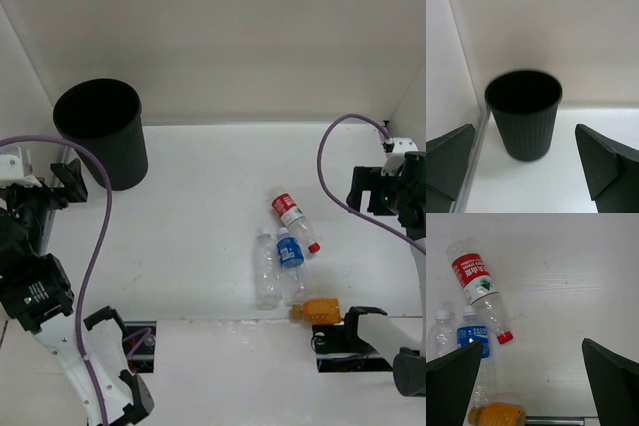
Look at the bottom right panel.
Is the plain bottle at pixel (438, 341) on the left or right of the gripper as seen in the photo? Left.
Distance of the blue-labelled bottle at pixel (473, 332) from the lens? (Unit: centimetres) 35.5 centimetres.
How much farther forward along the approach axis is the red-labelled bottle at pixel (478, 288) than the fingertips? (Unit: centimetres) 18.7 centimetres.
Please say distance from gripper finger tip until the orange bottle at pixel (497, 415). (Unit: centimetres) 27.9 centimetres.
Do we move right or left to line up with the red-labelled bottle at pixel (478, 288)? Left.
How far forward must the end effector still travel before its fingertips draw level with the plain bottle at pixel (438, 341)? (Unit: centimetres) 14.3 centimetres.
